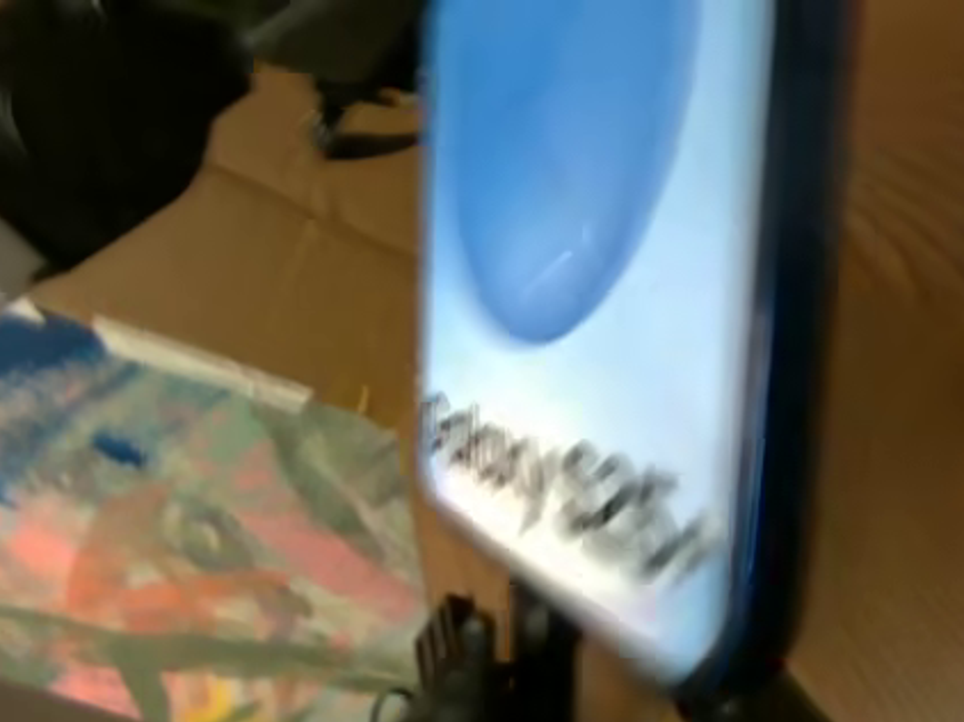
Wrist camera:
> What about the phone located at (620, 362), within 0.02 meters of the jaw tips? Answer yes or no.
No
